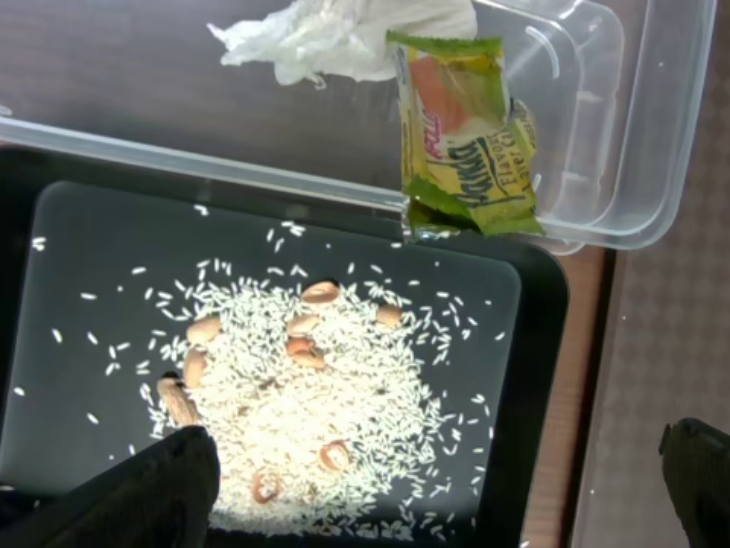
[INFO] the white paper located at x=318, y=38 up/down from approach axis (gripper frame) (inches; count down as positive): -2.8
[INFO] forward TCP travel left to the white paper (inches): 6.5
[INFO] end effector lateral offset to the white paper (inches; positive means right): -2.0
